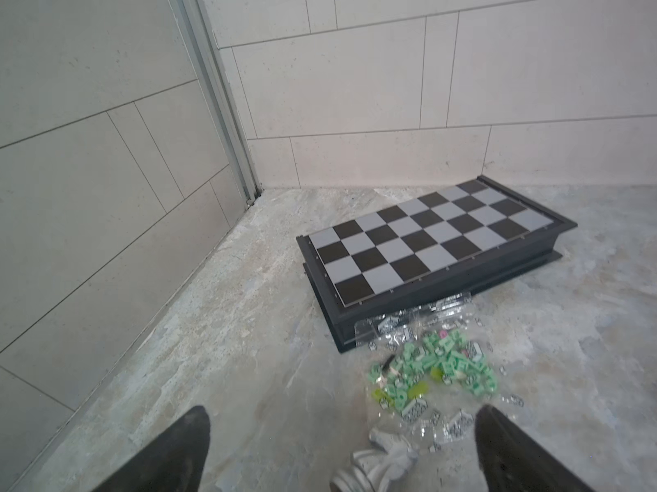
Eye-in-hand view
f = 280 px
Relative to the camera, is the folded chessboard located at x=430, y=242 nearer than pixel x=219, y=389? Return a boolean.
False

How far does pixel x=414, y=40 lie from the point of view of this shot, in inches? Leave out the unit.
14.2

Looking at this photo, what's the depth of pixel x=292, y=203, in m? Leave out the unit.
0.449

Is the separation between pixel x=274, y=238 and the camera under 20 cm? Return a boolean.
False

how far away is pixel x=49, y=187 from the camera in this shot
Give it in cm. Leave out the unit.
27.3

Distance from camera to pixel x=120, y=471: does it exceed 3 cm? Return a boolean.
True

